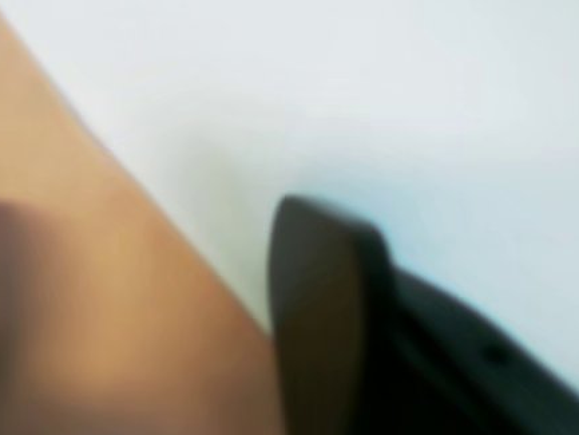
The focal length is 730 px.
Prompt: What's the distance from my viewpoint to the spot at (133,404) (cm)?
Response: Roughly 12.4 cm.

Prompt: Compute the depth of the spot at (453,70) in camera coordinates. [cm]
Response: Roughly 12.9 cm.

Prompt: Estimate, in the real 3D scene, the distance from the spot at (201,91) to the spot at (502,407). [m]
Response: Roughly 0.081 m.

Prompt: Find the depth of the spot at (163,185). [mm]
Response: Roughly 132 mm.

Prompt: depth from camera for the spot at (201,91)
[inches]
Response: Roughly 5.2 in.

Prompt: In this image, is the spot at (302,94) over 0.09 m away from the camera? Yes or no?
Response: Yes.

